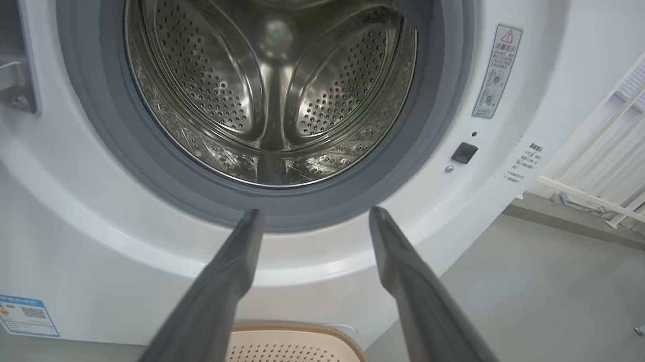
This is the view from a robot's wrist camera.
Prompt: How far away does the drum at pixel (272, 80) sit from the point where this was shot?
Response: Approximately 57.3 centimeters.

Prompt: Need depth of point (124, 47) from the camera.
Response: Approximately 23.5 centimeters.

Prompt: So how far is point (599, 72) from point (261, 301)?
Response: Approximately 46.1 centimeters.

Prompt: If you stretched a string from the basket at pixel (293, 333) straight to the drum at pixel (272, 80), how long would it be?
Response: Approximately 49.1 centimeters.

